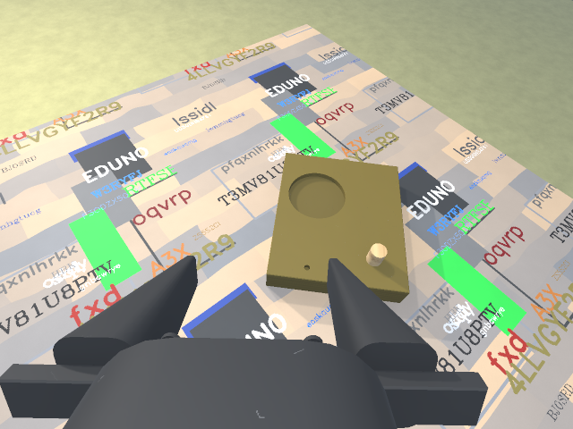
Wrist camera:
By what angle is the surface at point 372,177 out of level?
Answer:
0°.
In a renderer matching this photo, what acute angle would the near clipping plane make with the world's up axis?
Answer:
56°.
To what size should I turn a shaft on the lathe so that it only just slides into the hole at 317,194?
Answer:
0.05 metres.
